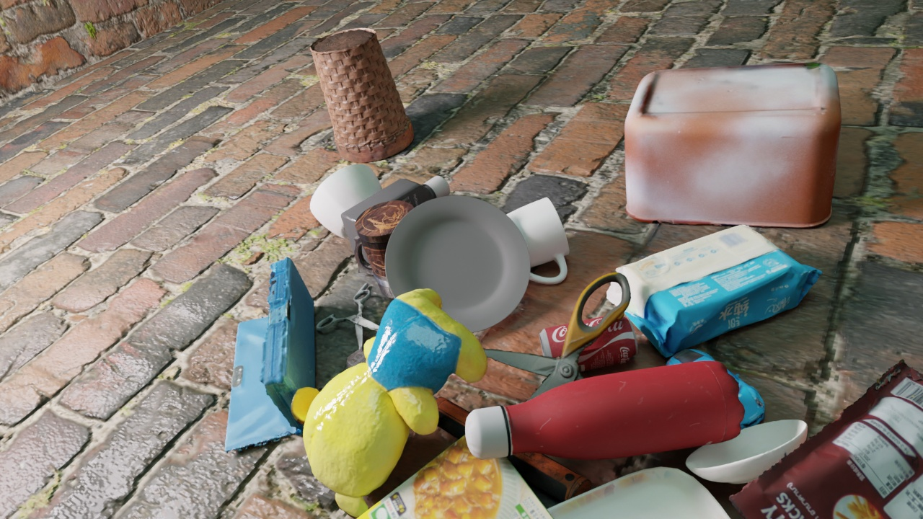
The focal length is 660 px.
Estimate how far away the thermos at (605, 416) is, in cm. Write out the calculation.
Edges: (464, 437), (737, 397)
Real size across the line of sight ≈ 24.4 cm
Apparent size = √((737 - 464)² + (437 - 397)²) = 276 px
Distance = focal length · real size / apparent size = 660 · 24.4 / 276 = 58.3 cm
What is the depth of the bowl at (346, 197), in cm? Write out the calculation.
Edges: (367, 164), (321, 224)
Real size across the line of sight ≈ 11.5 cm
Apparent size = √((367 - 321)² + (224 - 164)²) = 76 px
Distance = focal length · real size / apparent size = 660 · 11.5 / 76 = 99.9 cm
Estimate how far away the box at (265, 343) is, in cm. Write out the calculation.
Edges: (286, 257), (266, 442)
Real size across the line of sight ≈ 22.3 cm
Apparent size = √((286 - 266)² + (442 - 257)²) = 186 px
Distance = focal length · real size / apparent size = 660 · 22.3 / 186 = 79.1 cm
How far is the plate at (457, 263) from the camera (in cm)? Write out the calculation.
Edges: (385, 262), (530, 262)
Real size across the line of sight ≈ 17.9 cm
Apparent size = 530 - 385 = 145 px
Distance = focal length · real size / apparent size = 660 · 17.9 / 145 = 81.5 cm
